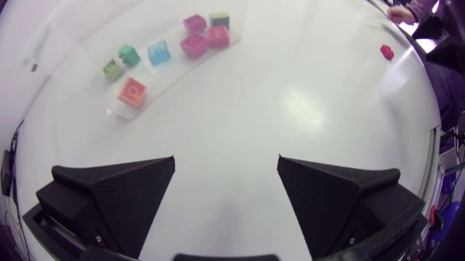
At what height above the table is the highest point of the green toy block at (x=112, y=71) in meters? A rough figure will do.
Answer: 0.09
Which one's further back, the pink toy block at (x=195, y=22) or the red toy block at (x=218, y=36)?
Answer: red toy block
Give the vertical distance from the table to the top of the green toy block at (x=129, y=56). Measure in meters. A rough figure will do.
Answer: 0.10
